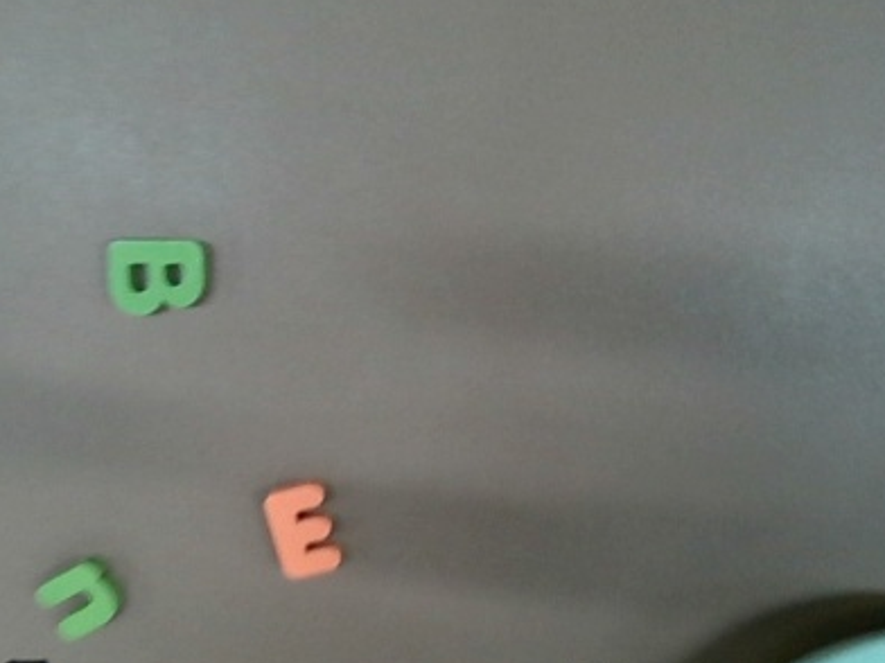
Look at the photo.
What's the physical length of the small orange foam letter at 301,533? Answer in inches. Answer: about 1.3 in
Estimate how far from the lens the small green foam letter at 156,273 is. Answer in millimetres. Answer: about 292 mm
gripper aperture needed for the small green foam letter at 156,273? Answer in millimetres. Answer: about 23 mm
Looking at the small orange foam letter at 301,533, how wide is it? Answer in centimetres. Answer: about 2.1 cm
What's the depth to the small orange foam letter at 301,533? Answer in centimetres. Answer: about 30.3 cm
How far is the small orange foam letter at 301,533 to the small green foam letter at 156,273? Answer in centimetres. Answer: about 10.1 cm
